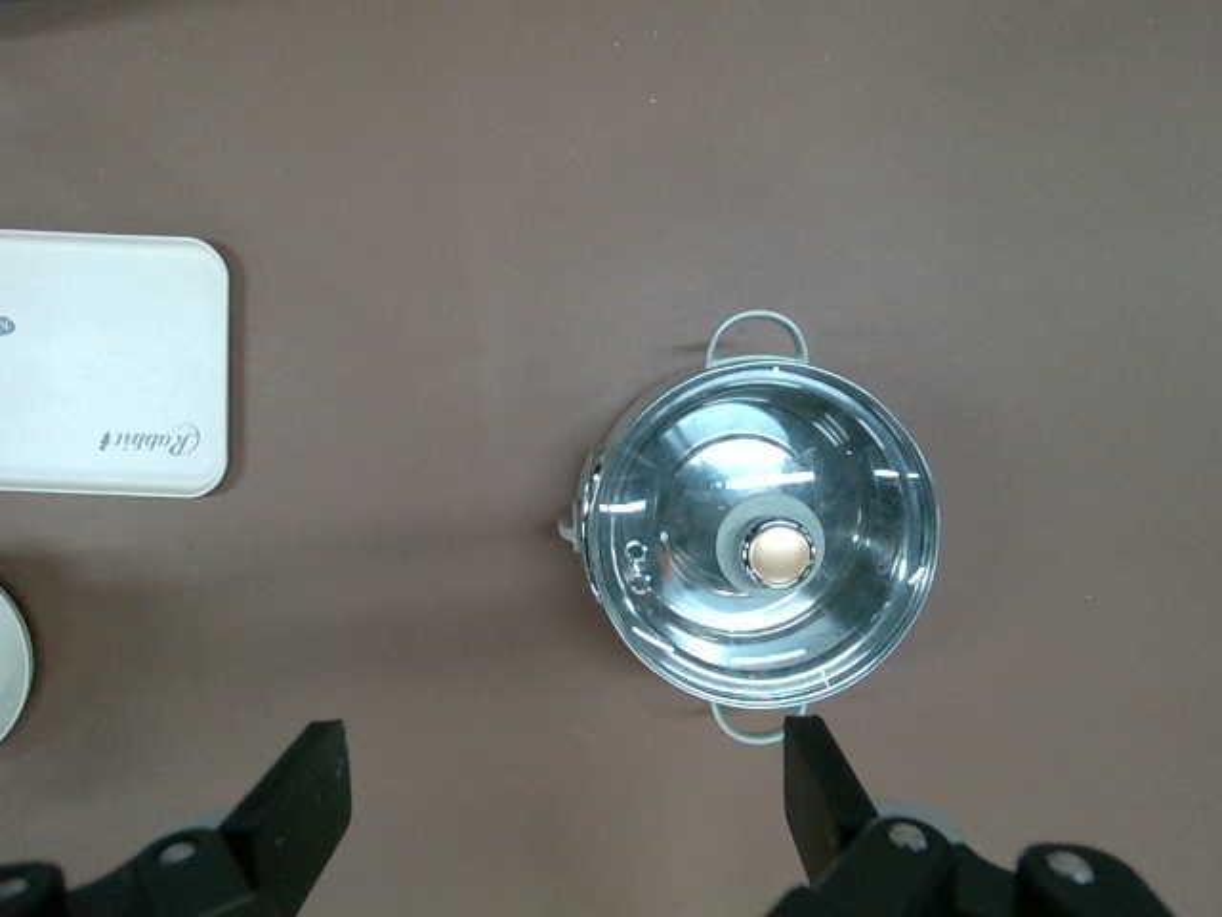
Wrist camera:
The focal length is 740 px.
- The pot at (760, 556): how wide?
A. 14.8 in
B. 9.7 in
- B. 9.7 in
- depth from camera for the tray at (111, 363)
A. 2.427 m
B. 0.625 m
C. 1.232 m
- B. 0.625 m
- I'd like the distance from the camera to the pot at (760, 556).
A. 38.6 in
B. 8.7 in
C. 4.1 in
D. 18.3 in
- D. 18.3 in
